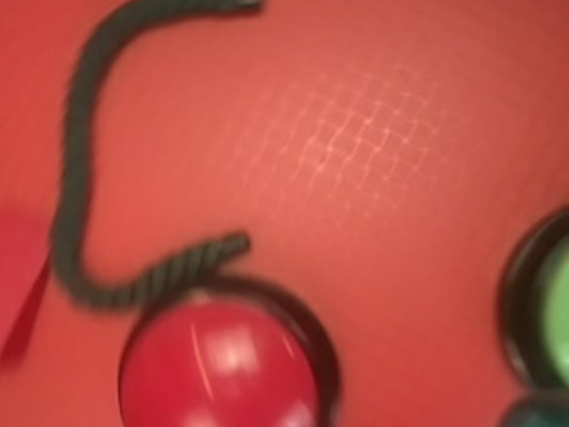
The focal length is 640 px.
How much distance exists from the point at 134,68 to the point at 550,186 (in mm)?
173

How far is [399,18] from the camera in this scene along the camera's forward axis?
10.24 inches

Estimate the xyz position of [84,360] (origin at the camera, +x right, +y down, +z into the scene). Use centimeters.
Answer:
(-8.2, 6.0, 25.6)

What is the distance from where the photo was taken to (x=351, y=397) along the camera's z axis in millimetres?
247

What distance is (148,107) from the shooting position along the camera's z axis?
264mm

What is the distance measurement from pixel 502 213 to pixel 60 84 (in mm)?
187

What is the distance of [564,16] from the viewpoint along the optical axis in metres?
0.26

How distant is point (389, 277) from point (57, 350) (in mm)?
139

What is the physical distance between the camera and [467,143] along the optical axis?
25.3 centimetres

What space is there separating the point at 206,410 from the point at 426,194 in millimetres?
118

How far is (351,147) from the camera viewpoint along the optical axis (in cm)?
25.6

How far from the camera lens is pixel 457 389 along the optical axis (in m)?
0.24

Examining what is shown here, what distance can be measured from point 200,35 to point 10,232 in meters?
0.11

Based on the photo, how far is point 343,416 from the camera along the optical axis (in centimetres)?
24.7

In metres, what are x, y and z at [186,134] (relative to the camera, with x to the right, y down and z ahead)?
(-0.040, -0.032, 0.262)

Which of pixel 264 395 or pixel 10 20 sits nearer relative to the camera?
pixel 264 395

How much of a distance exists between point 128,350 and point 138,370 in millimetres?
11

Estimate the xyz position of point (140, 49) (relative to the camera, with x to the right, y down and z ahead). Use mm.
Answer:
(-60, -68, 267)

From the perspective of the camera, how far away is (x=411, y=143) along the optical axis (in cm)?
25.5
